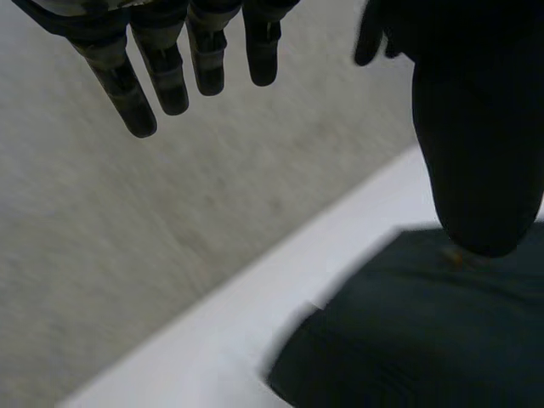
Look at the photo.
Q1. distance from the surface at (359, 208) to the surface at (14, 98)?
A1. roughly 23.2 inches

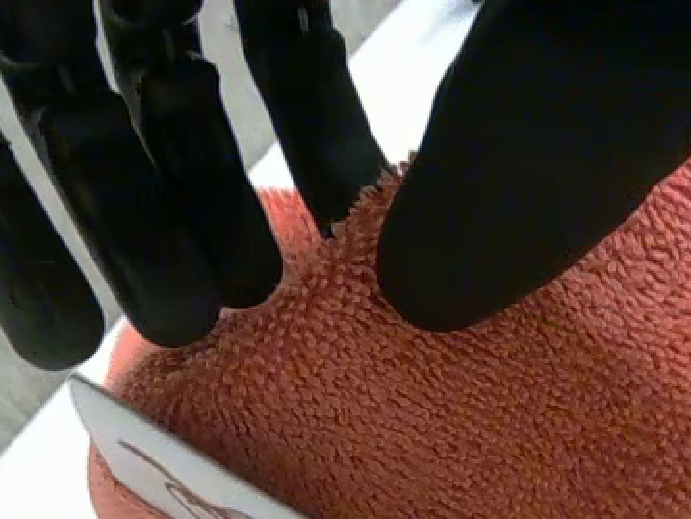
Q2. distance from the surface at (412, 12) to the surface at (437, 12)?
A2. roughly 3.9 inches

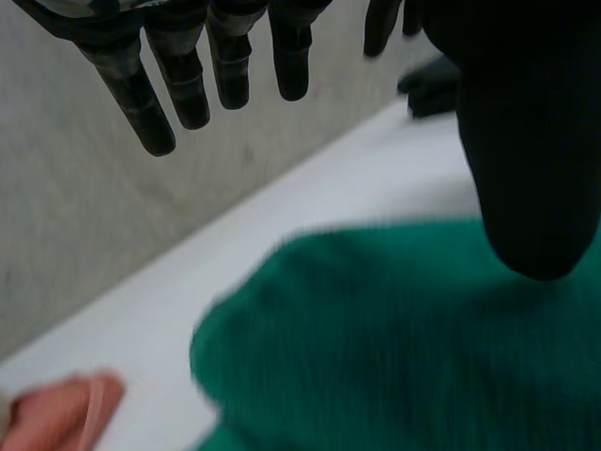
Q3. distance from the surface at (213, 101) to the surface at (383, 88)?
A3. roughly 16.3 inches

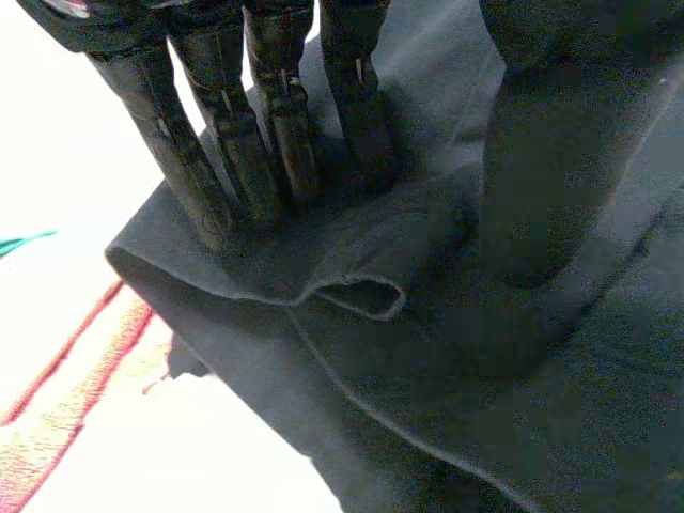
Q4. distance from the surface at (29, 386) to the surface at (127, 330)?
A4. roughly 2.3 inches

